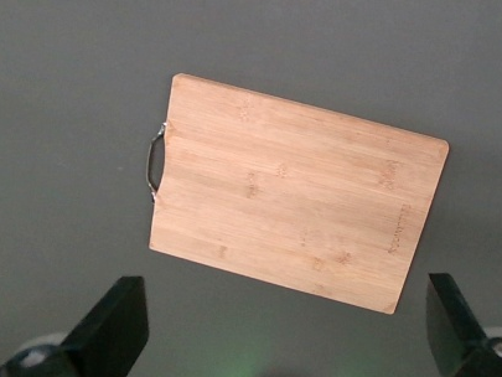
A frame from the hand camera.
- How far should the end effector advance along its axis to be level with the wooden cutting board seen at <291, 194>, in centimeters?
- 41.7 centimeters
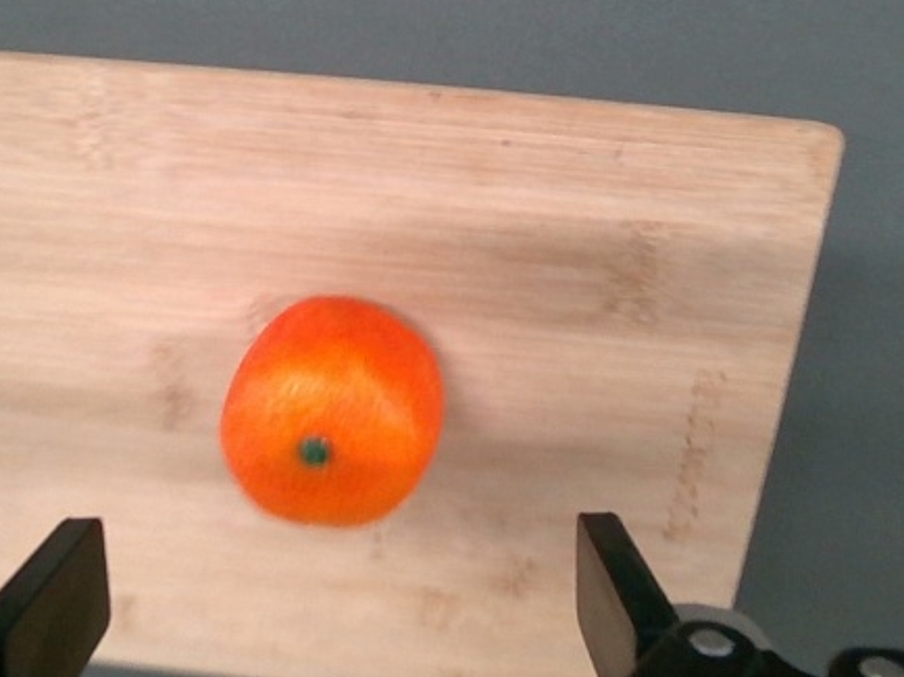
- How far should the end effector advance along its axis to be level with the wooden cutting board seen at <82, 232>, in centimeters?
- 11.6 centimeters
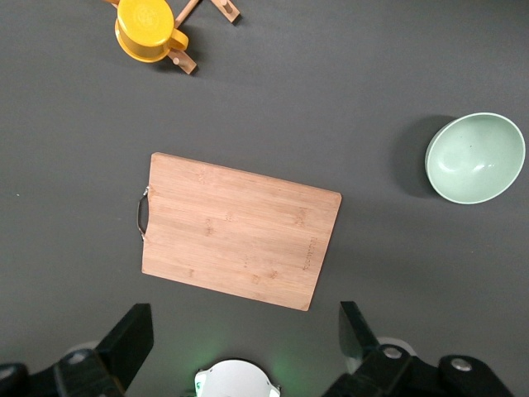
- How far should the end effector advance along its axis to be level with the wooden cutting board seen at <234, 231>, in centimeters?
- 40.9 centimeters
